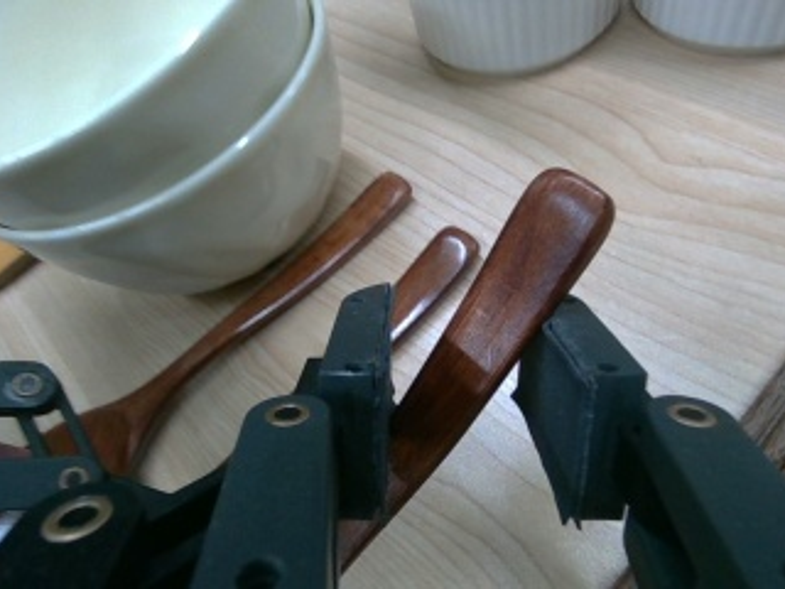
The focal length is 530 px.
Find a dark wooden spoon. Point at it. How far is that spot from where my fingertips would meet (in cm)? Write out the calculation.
Where the fingertips would meet: pixel (454, 325), depth ≈ 11.2 cm
Dark wooden spoon: pixel (558, 227), depth ≈ 8.1 cm
Ahead = object depth - fingertip depth = 8.1 - 11.2 = -3.1 cm
Right of the fingertips ≈ 1.3 cm
Down from the fingertips ≈ -1.7 cm
Total distance = √(ahead² + right² + down²) = √((-3.1)² + 1.3² + (-1.7)²) = 3.8 cm
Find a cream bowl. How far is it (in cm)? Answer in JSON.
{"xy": [719, 25], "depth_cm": 17.9}
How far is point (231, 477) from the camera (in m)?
0.058
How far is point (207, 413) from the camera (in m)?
0.168
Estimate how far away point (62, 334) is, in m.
0.200
